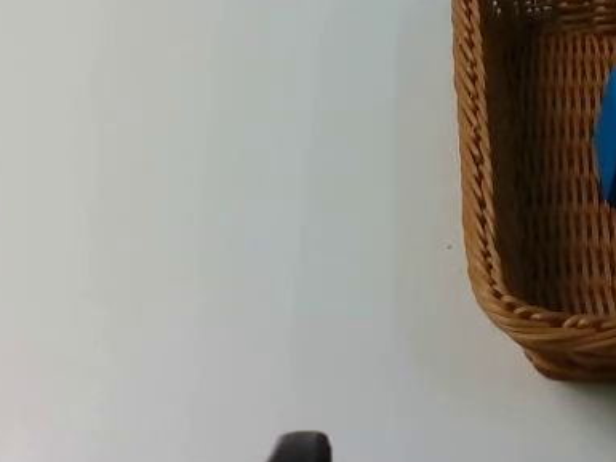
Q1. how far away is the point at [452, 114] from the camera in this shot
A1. ~56.7 centimeters

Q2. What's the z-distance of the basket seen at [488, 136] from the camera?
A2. ~46.4 centimeters

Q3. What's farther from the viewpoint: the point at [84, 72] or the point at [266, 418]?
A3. the point at [84, 72]

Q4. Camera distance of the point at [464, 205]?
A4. ~43.8 centimeters

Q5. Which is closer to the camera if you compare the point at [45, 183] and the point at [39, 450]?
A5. the point at [39, 450]

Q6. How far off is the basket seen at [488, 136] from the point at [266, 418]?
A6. ~16.8 centimeters

